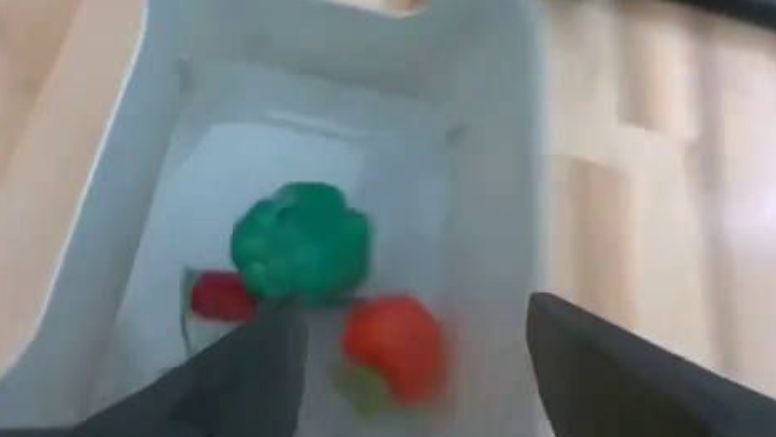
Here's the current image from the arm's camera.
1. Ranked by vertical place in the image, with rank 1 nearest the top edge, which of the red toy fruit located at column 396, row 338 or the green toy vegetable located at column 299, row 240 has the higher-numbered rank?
the red toy fruit
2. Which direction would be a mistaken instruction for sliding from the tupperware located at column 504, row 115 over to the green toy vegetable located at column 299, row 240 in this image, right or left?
right
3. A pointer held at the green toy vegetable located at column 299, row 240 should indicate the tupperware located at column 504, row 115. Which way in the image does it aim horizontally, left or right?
right
